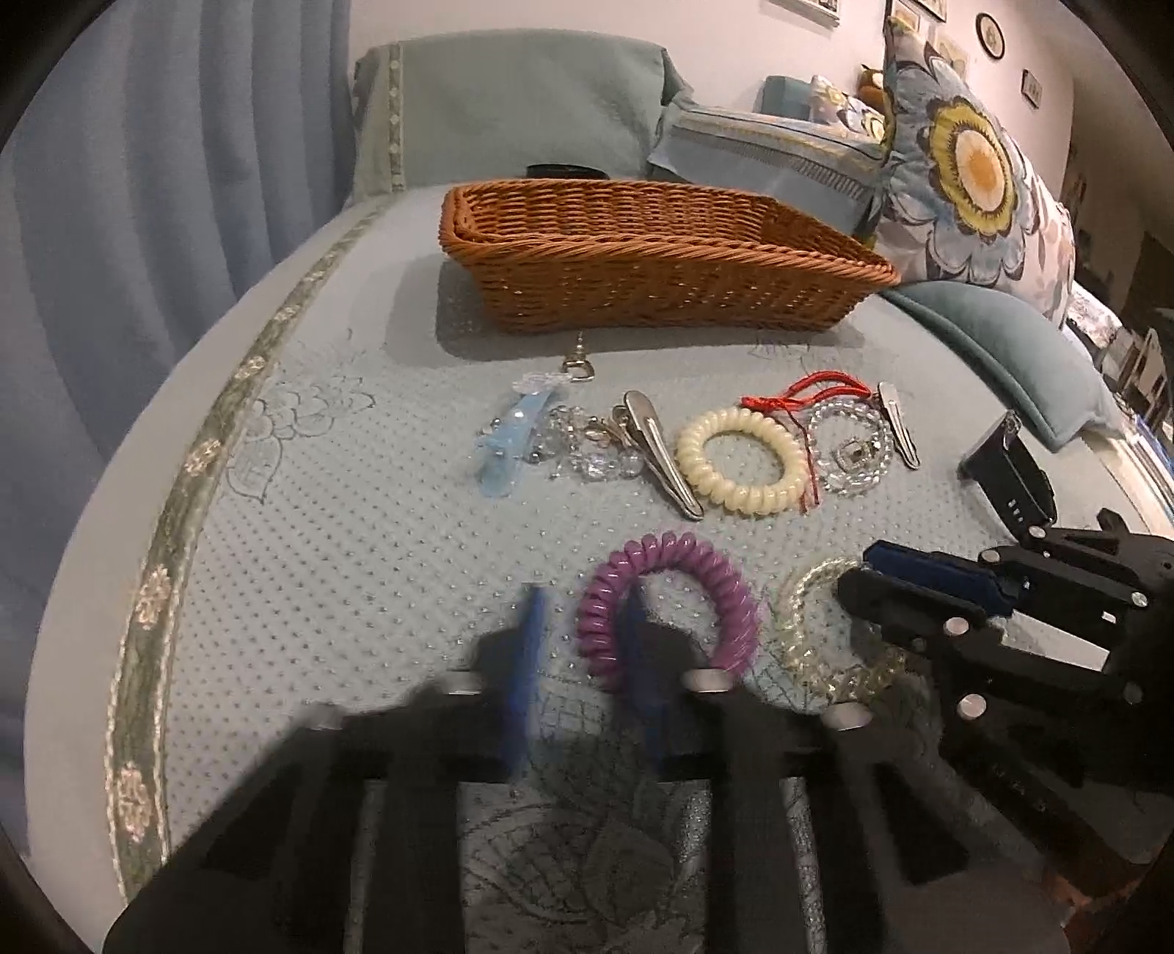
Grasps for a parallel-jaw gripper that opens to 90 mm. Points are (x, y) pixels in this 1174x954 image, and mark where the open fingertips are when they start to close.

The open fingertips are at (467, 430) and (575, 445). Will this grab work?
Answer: Yes

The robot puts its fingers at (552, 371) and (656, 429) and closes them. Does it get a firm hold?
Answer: No

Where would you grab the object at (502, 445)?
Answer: [[481, 413], [569, 434]]

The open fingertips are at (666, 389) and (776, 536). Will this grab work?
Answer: No

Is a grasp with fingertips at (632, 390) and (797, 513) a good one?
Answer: No

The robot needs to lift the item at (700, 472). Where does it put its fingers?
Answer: [[605, 455], [807, 450]]

